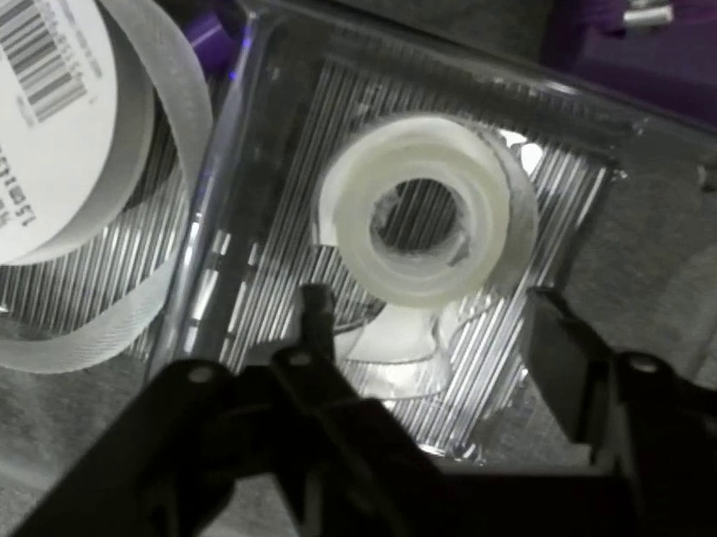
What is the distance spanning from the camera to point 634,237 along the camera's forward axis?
7.62 inches

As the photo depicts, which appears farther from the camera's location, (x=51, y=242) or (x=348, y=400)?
(x=51, y=242)

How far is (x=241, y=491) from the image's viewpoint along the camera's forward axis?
217 millimetres

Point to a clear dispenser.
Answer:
(504,183)

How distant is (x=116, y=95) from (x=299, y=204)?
0.212 ft

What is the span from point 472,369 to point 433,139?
78mm

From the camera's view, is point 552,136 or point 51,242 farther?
point 552,136

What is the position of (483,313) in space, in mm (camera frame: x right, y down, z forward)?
(38, 13, 198)

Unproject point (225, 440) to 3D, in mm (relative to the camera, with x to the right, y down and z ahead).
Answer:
(-23, 30, 112)

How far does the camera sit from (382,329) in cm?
19.6

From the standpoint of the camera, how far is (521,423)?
21.2 centimetres

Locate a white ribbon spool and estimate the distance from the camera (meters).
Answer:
(24, 166), 0.142 meters

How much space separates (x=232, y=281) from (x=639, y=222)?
0.398ft

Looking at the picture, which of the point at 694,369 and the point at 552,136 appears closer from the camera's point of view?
the point at 552,136

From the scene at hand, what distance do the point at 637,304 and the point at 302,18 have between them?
129 mm

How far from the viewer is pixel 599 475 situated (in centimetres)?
10.0

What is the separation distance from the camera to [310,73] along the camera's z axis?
0.174 m

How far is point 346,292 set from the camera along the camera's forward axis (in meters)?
0.196

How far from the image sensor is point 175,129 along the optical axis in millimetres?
148
